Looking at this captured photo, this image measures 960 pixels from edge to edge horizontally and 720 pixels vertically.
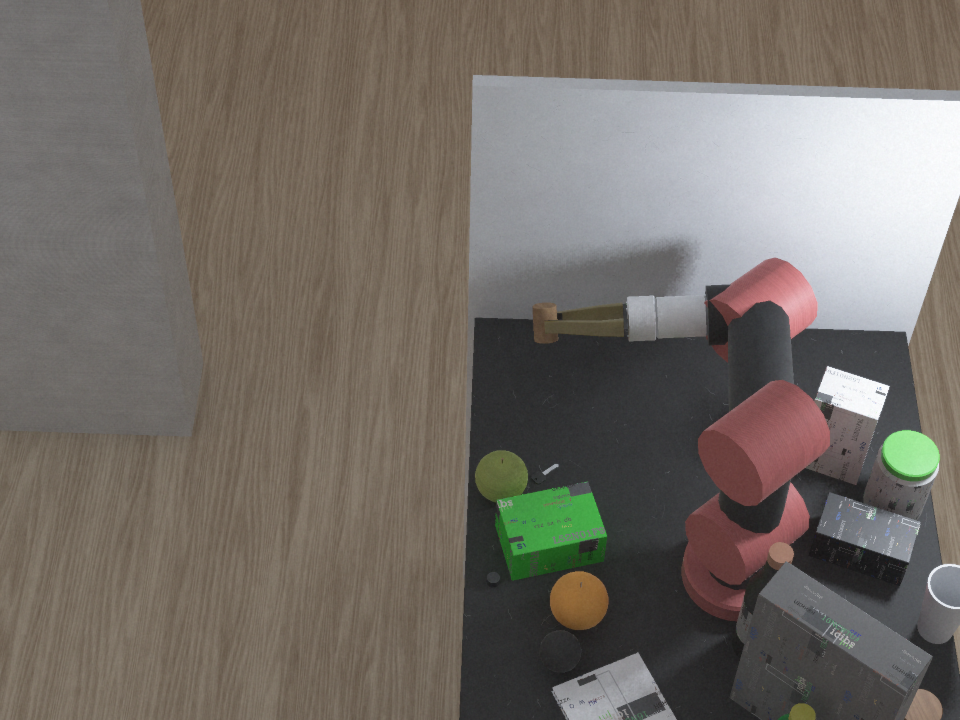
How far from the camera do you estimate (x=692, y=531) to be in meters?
2.28

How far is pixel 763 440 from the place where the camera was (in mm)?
2080

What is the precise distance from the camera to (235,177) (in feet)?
12.73

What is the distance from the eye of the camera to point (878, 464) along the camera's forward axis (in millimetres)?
2369

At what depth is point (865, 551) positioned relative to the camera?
2.35m

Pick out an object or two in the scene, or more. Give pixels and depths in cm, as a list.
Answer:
- cylinder [539,321]: 241.3 cm

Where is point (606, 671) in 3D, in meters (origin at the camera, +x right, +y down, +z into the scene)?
(0.165, 0.405, 2.275)

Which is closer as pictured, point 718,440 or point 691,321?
point 718,440

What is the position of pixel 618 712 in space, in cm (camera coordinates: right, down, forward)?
(17.7, 45.1, 223.9)

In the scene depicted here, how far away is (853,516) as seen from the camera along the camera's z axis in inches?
93.36

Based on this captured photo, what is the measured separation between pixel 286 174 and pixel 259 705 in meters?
1.30

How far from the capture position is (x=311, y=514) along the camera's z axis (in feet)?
10.95

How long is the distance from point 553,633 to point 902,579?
0.49 metres

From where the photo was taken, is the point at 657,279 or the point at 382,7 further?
the point at 382,7

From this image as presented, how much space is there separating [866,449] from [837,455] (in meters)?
0.05

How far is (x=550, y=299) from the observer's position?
102.94 inches

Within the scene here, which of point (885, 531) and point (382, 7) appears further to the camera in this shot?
point (382, 7)

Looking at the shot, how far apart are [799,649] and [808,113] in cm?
70.6
